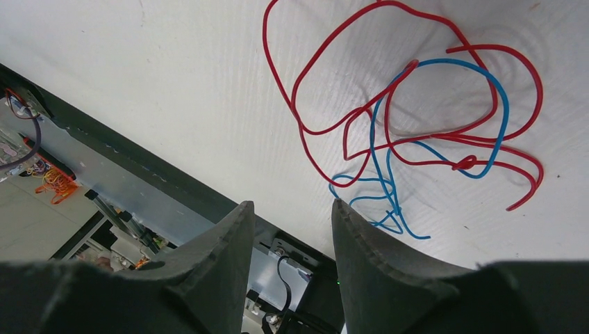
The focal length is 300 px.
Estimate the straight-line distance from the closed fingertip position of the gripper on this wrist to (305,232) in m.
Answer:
0.20

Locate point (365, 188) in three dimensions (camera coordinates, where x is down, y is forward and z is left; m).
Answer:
(0.017, 0.229, -0.057)

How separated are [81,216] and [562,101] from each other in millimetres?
3289

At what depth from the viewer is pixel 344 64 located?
0.16 metres

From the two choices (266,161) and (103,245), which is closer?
(266,161)

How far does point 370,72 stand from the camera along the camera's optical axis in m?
0.15

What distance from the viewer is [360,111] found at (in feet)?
0.58

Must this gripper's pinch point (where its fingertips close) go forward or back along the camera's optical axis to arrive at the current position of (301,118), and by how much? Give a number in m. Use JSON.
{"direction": "forward", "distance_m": 0.056}

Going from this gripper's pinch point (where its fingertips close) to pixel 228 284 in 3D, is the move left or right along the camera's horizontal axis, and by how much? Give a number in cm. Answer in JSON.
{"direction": "left", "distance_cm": 1.8}

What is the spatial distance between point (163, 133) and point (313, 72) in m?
0.23

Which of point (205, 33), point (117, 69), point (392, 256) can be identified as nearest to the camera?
point (392, 256)

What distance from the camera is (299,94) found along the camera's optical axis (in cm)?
19.0

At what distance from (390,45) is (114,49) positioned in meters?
0.23

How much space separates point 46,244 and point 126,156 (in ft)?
9.27

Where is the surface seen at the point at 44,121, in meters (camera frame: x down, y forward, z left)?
(-0.082, 0.544, 0.451)

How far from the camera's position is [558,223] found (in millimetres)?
166

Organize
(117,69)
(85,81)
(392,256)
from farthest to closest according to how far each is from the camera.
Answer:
1. (85,81)
2. (117,69)
3. (392,256)

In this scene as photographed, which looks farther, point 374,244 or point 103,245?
point 103,245

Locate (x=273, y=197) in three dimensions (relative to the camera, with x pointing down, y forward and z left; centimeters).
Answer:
(3.2, 31.7, 2.0)

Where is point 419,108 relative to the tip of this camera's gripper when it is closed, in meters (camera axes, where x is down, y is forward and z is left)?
(-0.048, 0.007, -0.068)

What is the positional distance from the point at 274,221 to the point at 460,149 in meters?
0.25

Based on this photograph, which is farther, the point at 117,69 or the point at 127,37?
the point at 117,69

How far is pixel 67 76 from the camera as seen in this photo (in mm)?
347

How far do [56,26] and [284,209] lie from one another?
27.6 centimetres

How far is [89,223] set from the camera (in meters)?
2.68

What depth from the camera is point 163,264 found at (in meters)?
0.07

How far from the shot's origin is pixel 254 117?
0.23 m
